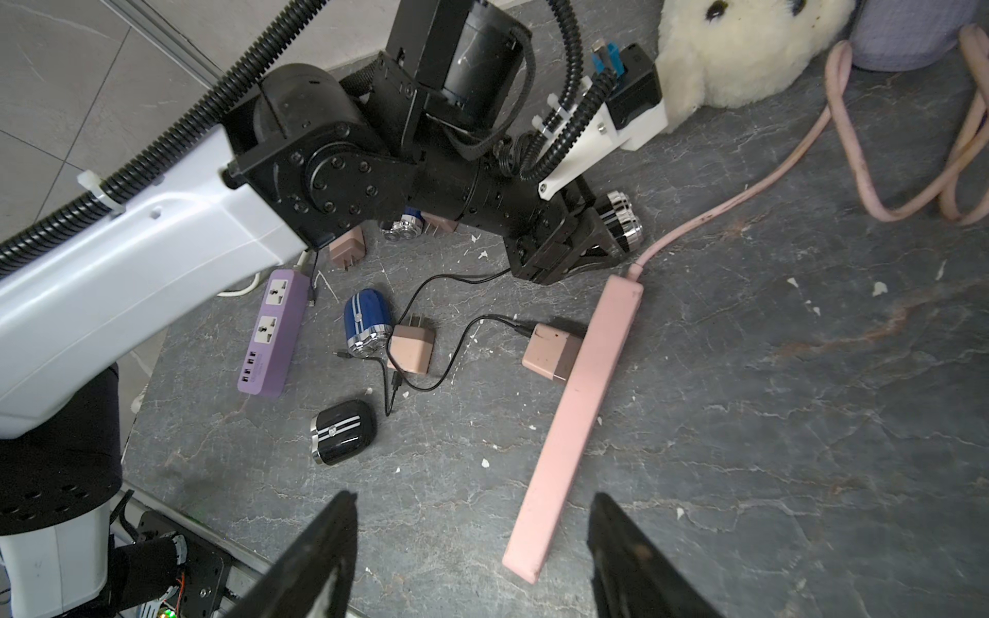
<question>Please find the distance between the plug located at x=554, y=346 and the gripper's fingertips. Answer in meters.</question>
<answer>0.220 meters</answer>
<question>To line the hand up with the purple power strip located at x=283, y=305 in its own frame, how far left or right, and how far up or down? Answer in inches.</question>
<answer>10.1 inches left; 4.4 inches down</answer>
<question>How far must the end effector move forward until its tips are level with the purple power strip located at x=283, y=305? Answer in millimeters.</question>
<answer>344 millimeters</answer>
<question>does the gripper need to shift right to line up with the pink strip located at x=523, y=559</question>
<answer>yes</answer>
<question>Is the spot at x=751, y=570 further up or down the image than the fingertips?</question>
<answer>down</answer>
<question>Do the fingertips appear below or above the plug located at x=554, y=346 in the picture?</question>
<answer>below</answer>
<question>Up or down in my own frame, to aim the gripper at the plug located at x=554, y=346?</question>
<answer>down</answer>
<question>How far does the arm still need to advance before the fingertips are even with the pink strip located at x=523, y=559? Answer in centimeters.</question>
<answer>8.9 centimeters</answer>
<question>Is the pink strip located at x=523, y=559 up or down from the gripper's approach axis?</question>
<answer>down</answer>
